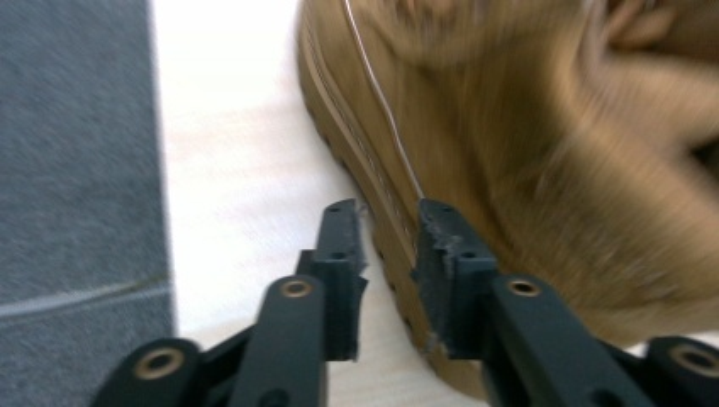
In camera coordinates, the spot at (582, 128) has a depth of 4.3 inches.
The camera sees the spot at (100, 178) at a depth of 31.3 inches.
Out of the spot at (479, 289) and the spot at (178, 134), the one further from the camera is the spot at (178, 134).
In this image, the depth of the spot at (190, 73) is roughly 8.5 inches.
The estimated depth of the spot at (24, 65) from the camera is 34.2 inches.
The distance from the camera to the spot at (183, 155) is 7.7 inches.
